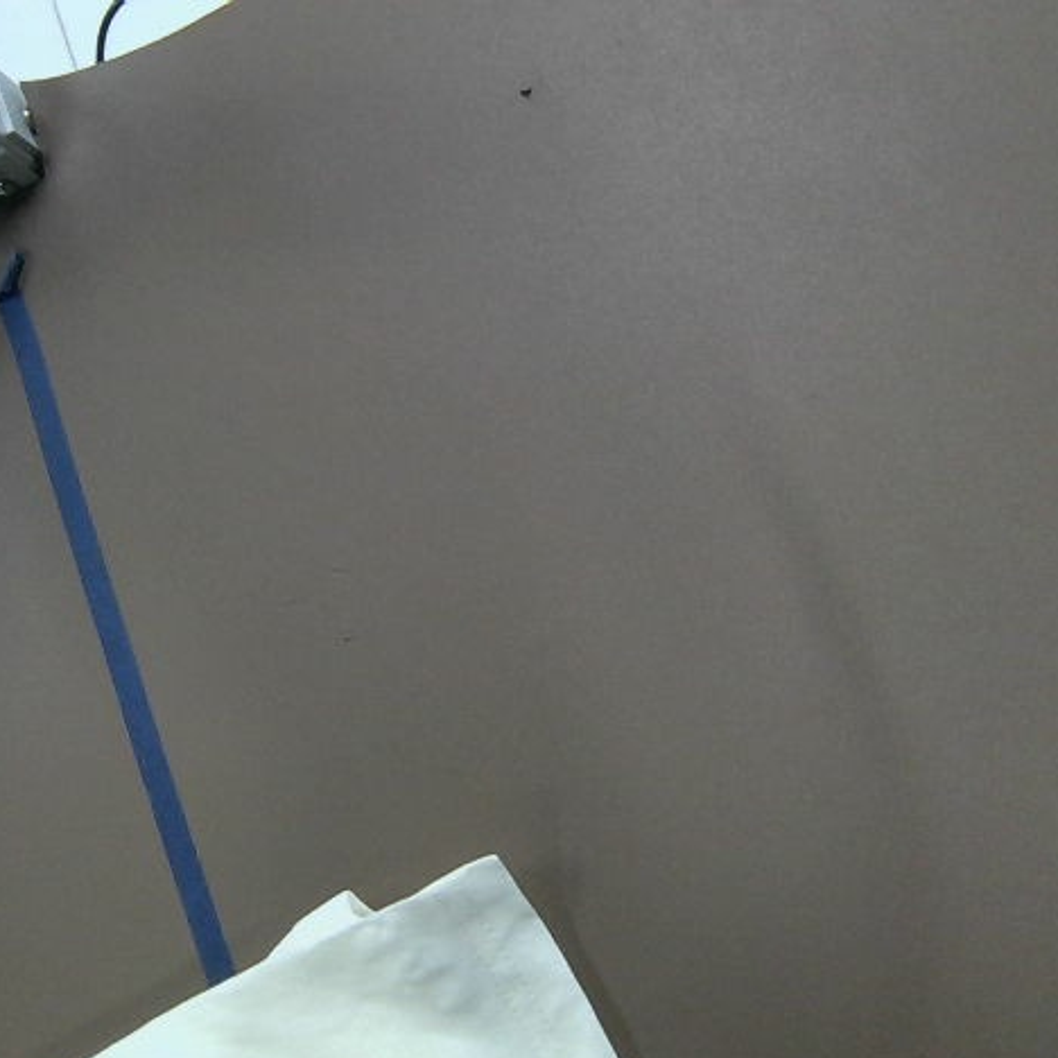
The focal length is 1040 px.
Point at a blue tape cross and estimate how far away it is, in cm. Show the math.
Pixel: (172, 826)
Opposite edges: (6, 269), (218, 982)
Apparent size = sqrt((218 - 6)^2 + (982 - 269)^2) = 744 px
True size ≈ 24.7 cm
Distance = focal length * true size / apparent size = 1040 * 24.7 / 744 = 34.5 cm
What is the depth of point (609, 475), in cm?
30.6
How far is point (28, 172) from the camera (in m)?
0.355
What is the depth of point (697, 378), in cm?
30.1
